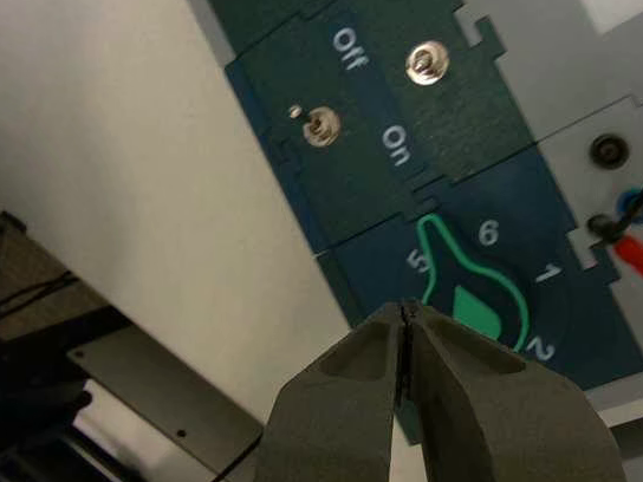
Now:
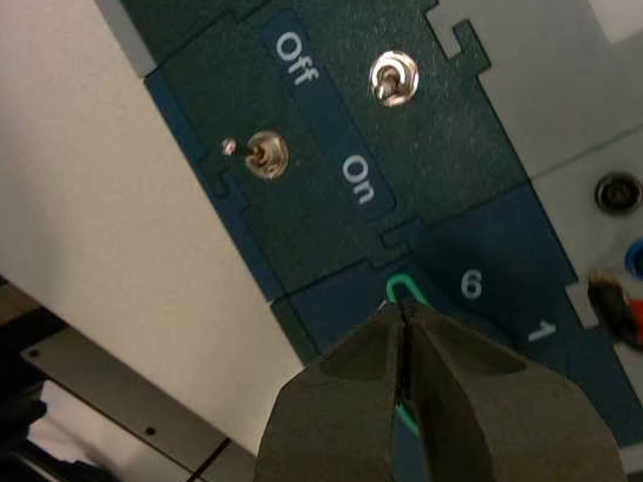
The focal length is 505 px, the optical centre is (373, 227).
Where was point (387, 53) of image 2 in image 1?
[422, 43]
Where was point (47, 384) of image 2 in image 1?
[90, 383]
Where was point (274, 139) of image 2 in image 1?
[329, 113]
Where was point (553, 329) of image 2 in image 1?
[558, 271]
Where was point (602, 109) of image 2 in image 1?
[593, 83]
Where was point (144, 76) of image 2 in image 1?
[225, 65]
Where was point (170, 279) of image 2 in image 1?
[218, 266]
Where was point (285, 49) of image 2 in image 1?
[341, 41]
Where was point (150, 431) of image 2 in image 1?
[181, 433]
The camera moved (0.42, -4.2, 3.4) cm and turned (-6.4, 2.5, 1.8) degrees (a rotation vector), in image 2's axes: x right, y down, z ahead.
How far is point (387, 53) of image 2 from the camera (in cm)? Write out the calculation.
In image 1: (422, 43)
Lens distortion: small
Without the rotation = (422, 43) rotated by (6.4, -2.5, -1.8) degrees = (395, -24)
Shift in y = -24 − 53 = -77 px
Pixels from centre = -24 − 227 = -251 px
Depth = (focal length × move down − pixels from centre × move ahead) ÷ shift = (505 × (-4.2) − (-251) × 3.4) ÷ (-77) = (-2121 − (-853.4)) ÷ (-77) = -1267.6 ÷ (-77) = 16.5 cm
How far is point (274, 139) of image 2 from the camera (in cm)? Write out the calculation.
In image 1: (329, 113)
Lens distortion: small
Without the rotation = (329, 113) rotated by (6.4, -2.5, -1.8) degrees = (300, 53)
Shift in y = 53 − 139 = -86 px
Pixels from centre = 53 − 227 = -174 px
Depth = (focal length × move down − pixels from centre × move ahead) ÷ shift = (505 × (-4.2) − (-174) × 3.4) ÷ (-86) = (-2121 − (-591.6)) ÷ (-86) = -1529.4 ÷ (-86) = 17.8 cm
